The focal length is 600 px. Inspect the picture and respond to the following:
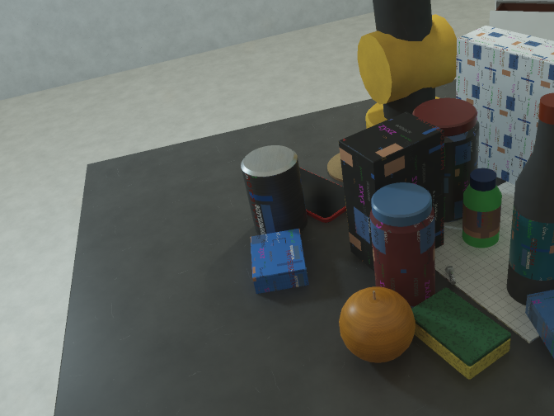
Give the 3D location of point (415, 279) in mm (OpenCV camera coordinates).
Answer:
(147, 75, 626)

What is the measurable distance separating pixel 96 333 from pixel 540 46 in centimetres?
64.3

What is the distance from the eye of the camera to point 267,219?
0.783 metres

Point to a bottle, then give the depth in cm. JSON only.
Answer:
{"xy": [545, 205], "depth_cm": 55.8}

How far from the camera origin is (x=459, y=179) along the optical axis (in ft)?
2.402

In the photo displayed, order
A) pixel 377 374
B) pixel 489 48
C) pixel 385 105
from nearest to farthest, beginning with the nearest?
pixel 377 374, pixel 489 48, pixel 385 105

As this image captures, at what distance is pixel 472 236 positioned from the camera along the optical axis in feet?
2.366

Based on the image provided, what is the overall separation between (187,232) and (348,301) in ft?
1.067

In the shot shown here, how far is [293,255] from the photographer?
734 millimetres

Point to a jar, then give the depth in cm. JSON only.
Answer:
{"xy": [404, 241], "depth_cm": 59.6}

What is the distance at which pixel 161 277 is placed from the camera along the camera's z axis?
0.782 meters

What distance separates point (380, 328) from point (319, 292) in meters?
0.149

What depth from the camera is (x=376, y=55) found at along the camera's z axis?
2.899 feet

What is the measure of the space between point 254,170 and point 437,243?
245 mm

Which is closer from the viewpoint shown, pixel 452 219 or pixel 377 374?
pixel 377 374

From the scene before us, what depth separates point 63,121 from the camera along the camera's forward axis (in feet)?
9.129

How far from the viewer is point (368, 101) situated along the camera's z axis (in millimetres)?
1104

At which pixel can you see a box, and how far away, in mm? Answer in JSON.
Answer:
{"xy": [516, 90], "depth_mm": 745}

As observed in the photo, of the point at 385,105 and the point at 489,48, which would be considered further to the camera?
the point at 385,105

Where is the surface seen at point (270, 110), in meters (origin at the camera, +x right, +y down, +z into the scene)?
(-0.026, -0.416, 2.548)
